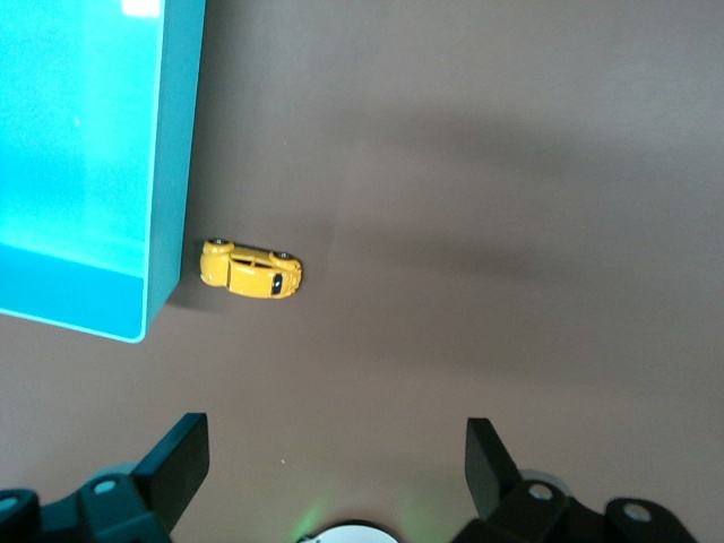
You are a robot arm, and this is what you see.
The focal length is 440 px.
To retreat from the yellow beetle car, should a gripper at the image's centre head left or right in the picture?
Right.
From the wrist camera's view, on which side of the gripper, left or right, could another object sit without sharing the yellow beetle car's side?
Right.
To lose sight of the turquoise bin at (98, 74) as quickly as possible by panning, which way should the camera go, left or right?
Right.
